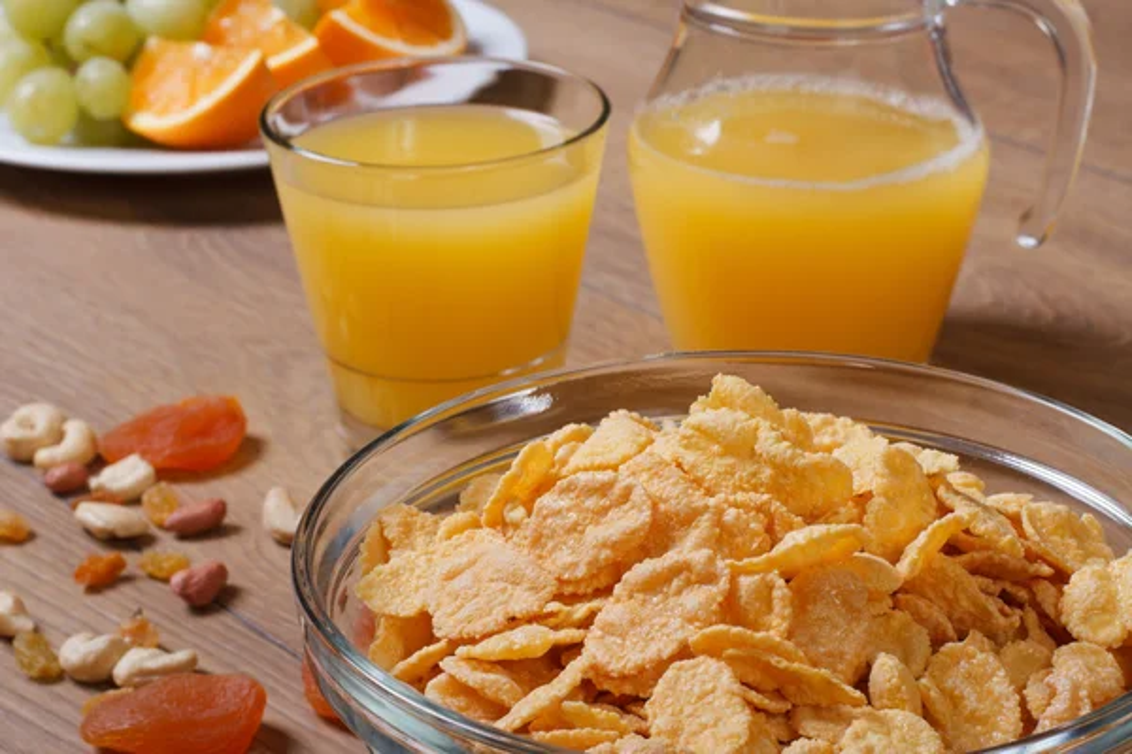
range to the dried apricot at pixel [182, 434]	60.5 centimeters.
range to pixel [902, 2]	59.9 centimeters.
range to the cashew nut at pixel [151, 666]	52.5 centimeters.
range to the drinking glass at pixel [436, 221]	58.9 centimeters.
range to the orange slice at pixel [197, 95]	74.1 centimeters.
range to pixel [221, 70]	73.9 centimeters.
